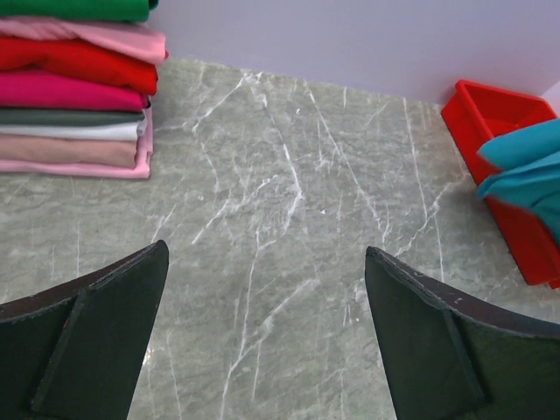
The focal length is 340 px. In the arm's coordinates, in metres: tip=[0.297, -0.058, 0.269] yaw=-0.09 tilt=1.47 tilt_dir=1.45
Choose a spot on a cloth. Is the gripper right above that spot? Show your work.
Cloth: pixel (76, 59)
Going straight down, the gripper lands at: (189, 357)
Gap right in the image ≈ -0.164 m
Gap up in the image ≈ 0.236 m
Image right, in the arm's axes = (cos(yaw), sin(yaw)) = (cos(-0.09), sin(-0.09)) = (0.996, -0.090)
Image up, in the arm's axes = (-sin(yaw), cos(yaw)) = (0.090, 0.996)
Move = gap right · image right + gap up · image up = -0.164 · (0.996, -0.090) + 0.236 · (0.090, 0.996) = (-0.142, 0.250) m
New position = tip + move = (0.297, -0.058) + (-0.142, 0.250) = (0.155, 0.192) m
Length of the move = √((-0.142)² + 0.250²) = 0.288 m
Lined up (within 0.02 m)? 0.288 ≥ 0.02, so no
